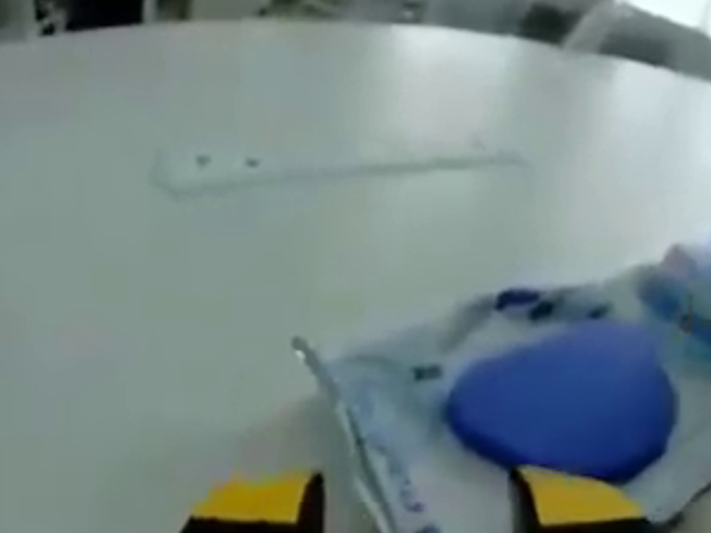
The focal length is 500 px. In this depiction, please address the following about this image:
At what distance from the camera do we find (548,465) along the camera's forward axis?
154 millimetres

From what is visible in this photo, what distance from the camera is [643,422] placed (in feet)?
0.558

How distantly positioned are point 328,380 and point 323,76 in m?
0.447

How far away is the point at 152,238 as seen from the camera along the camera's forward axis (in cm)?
25.3

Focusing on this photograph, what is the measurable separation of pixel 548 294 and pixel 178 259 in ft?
0.609

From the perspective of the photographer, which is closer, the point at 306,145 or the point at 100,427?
the point at 100,427

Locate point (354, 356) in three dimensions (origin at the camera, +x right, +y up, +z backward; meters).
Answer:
(-0.001, -0.033, -0.184)

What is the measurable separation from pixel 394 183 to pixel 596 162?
228 millimetres

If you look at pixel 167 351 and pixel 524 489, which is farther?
pixel 167 351

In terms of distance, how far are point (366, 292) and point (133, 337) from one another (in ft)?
0.358

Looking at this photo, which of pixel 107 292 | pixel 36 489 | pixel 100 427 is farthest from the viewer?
pixel 107 292

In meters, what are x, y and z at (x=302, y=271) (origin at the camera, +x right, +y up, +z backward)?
(-0.026, -0.002, -0.246)

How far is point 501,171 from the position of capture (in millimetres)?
378

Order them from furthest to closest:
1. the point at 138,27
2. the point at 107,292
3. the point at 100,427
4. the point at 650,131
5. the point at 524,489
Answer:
the point at 138,27, the point at 650,131, the point at 107,292, the point at 100,427, the point at 524,489

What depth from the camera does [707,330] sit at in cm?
20.7

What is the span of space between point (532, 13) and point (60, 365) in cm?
256.2

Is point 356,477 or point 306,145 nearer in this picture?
point 356,477

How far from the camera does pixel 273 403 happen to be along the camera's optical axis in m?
0.180

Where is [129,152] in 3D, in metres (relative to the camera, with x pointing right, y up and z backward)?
(-0.166, 0.081, -0.333)

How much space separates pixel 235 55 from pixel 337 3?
7.536 ft

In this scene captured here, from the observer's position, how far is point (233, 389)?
7.20 inches

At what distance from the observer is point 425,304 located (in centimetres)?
23.7

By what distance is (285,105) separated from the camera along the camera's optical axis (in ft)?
1.433
